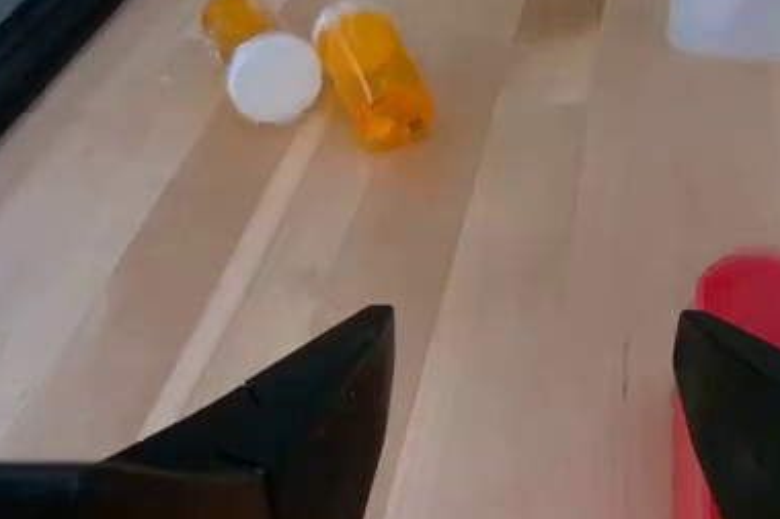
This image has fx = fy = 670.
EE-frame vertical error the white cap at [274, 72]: Up 0.016 meters.
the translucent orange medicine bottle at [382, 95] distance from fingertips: 0.221 meters.
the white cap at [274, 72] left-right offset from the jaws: Left 0.109 meters.
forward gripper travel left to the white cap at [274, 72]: 0.226 meters.
